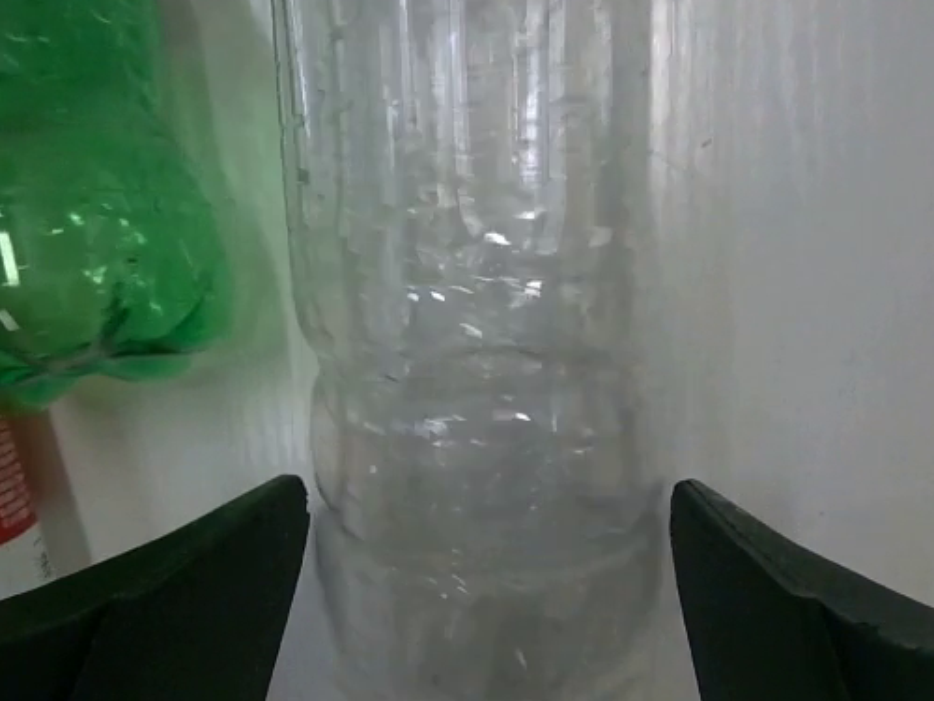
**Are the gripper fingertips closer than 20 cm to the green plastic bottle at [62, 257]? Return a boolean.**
true

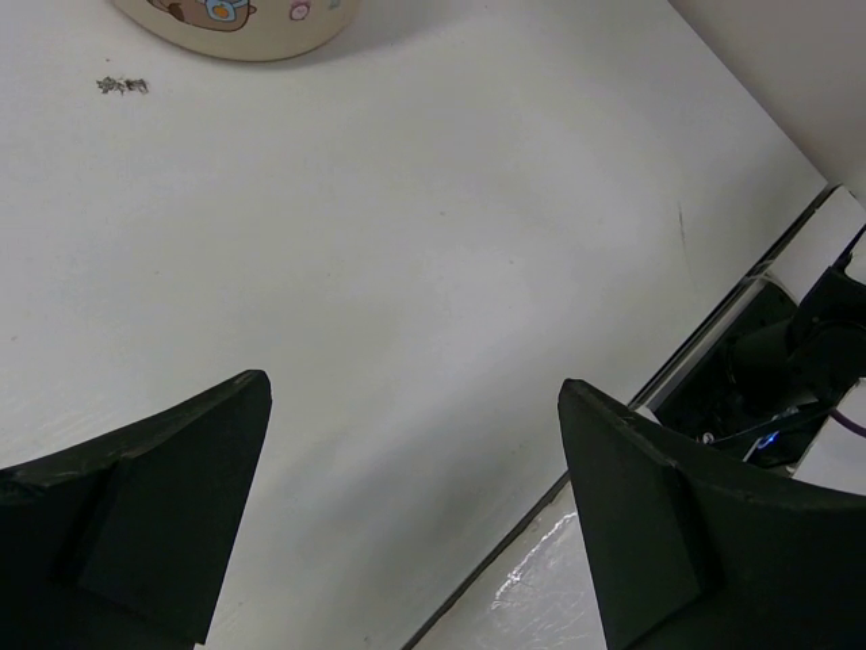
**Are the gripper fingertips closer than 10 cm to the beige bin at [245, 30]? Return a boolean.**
false

